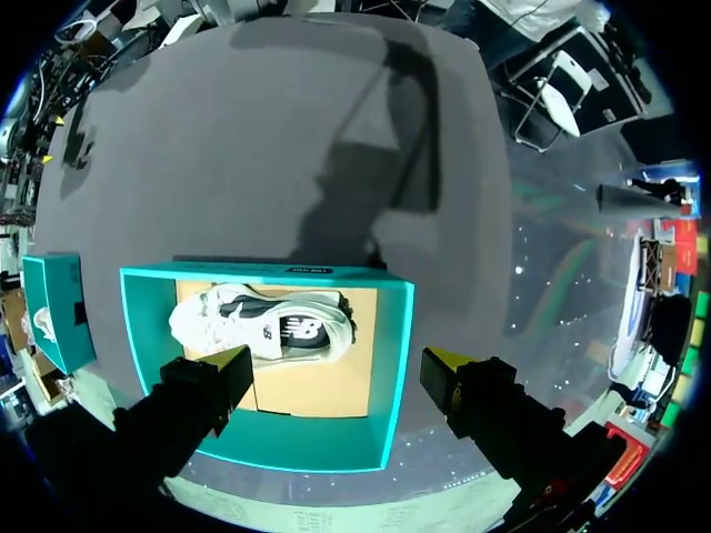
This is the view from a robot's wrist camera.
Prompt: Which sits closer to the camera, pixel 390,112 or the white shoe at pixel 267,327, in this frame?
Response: The white shoe at pixel 267,327 is closer.

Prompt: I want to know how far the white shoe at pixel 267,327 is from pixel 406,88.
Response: Straight line: 47.3 centimetres.

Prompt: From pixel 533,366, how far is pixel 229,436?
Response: Close to 195.8 centimetres.

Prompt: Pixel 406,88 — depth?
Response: Roughly 34.8 centimetres.

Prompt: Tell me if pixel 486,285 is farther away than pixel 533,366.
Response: No

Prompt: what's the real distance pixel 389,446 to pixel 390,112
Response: Just about 53.5 centimetres.

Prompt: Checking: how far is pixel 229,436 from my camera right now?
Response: Roughly 28.3 centimetres from the viewpoint.

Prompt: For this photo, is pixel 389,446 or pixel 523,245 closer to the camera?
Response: It's pixel 389,446.

